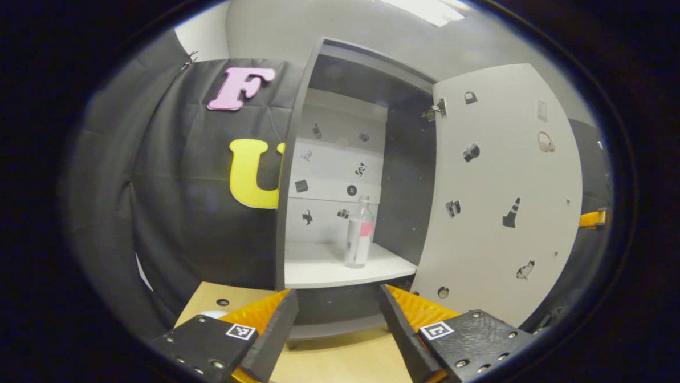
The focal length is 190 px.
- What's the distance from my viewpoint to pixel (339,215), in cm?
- Maybe 67.2 cm.
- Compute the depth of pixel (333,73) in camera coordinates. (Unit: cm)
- It's 45.5 cm away.
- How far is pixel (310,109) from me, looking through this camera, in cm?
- Its depth is about 62.3 cm.
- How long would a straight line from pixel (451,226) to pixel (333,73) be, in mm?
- About 592 mm apart.
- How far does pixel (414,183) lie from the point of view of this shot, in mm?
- Approximately 540 mm.
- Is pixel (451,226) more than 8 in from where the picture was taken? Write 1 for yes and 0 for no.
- 1
